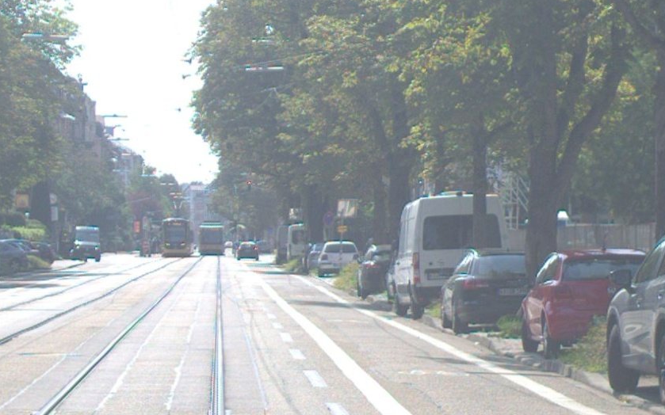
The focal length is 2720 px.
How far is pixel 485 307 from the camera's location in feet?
147

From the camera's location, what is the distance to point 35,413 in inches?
871

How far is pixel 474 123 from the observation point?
6193cm

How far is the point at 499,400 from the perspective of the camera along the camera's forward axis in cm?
2492

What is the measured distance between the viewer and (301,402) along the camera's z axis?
2375 cm

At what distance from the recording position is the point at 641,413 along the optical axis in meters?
23.9

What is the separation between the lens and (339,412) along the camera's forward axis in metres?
22.7
